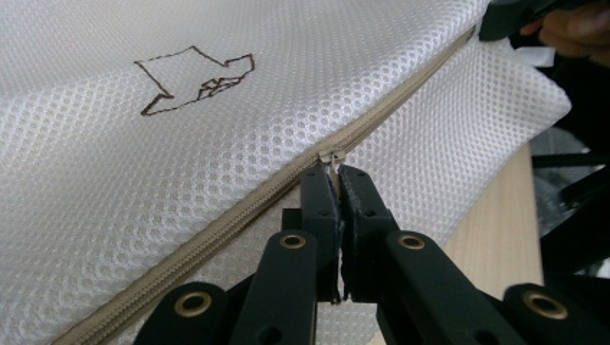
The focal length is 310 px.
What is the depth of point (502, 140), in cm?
17.2
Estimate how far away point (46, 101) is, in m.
0.130
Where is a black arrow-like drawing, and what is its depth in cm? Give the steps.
Pixel: (189, 75)
Opposite edges: (157, 85), (253, 59)
Size in pixels = √((253 - 157)² + (85 - 59)²) = 99 px
Real size ≈ 5.2 cm
Depth = focal length × real size / size in pixels = 310 × 5.2 / 99 = 16.3 cm
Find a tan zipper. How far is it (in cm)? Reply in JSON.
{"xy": [117, 314], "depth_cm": 8.5}
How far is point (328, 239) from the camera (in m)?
0.076
